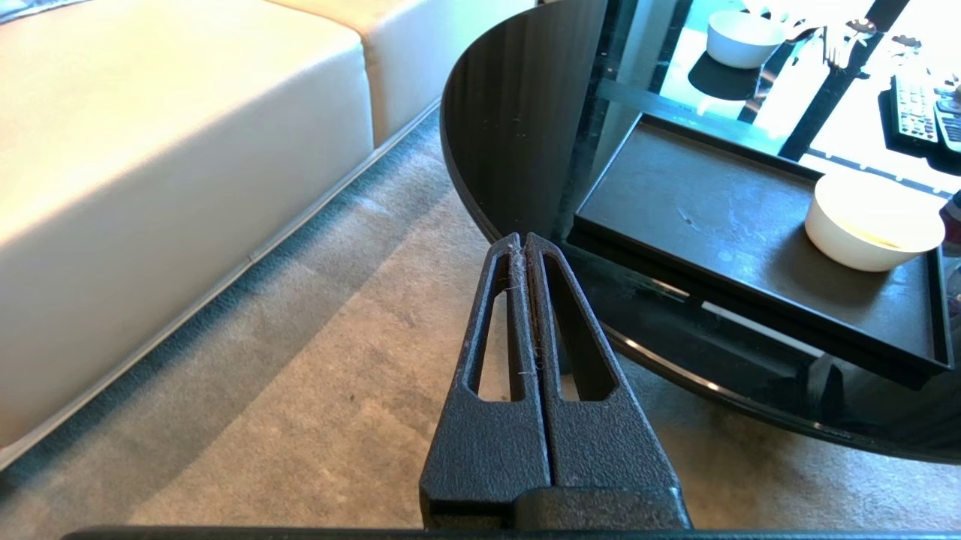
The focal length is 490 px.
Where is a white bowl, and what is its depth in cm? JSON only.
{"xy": [745, 36], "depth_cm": 83.4}
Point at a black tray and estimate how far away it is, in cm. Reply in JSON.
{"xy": [692, 212], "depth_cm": 55.0}
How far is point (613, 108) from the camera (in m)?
0.698
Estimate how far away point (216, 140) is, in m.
0.703
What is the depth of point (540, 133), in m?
0.647
